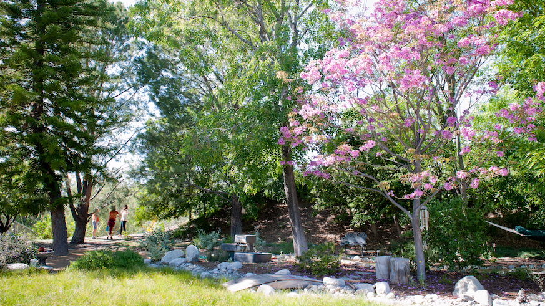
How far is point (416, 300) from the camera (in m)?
5.141
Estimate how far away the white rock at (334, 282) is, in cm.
590.6
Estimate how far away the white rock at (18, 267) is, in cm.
605.9
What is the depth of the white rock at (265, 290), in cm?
496.1
